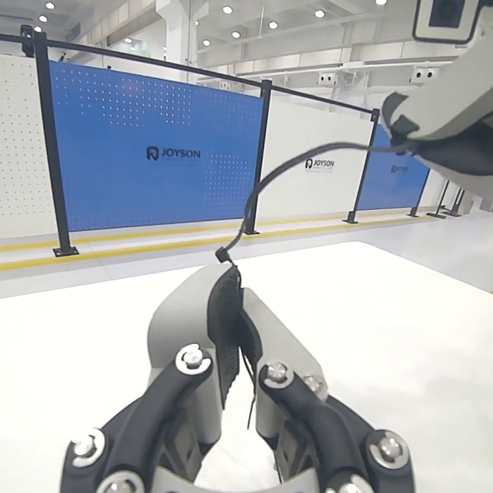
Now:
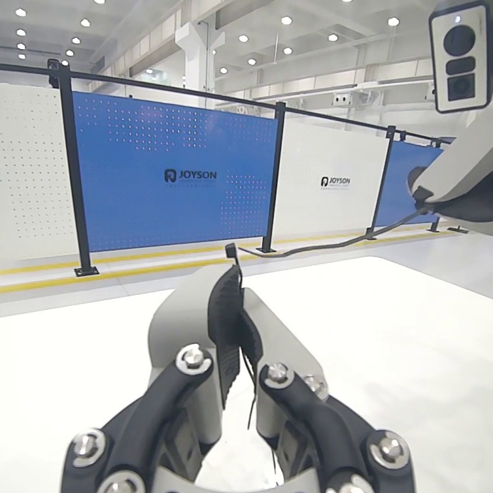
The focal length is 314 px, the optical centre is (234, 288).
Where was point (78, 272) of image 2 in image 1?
[57, 252]
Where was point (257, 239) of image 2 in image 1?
[241, 221]
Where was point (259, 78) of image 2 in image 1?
[243, 53]
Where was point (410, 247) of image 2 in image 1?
[391, 231]
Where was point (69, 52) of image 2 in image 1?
[42, 18]
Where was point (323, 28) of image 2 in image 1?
[310, 3]
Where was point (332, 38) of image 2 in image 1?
[319, 14]
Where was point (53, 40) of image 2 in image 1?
[25, 5]
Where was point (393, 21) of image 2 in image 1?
[381, 0]
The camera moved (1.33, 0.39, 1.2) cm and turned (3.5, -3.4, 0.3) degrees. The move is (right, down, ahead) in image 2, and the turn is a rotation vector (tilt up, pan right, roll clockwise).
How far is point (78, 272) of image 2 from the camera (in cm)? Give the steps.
In image 1: (57, 252)
Lens distortion: small
Without the rotation = (57, 252) rotated by (-3.5, 3.4, -0.3) degrees = (81, 273)
Shift in x = 81 - 78 = 3 px, too small to triangulate
Estimated depth ≈ 197.3 cm
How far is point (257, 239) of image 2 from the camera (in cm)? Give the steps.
In image 1: (241, 221)
Lens distortion: small
Without the rotation = (241, 221) rotated by (-3.5, 3.4, -0.3) degrees = (259, 241)
Shift in x = 259 - 257 = 2 px, too small to triangulate
Estimated depth ≈ 272.3 cm
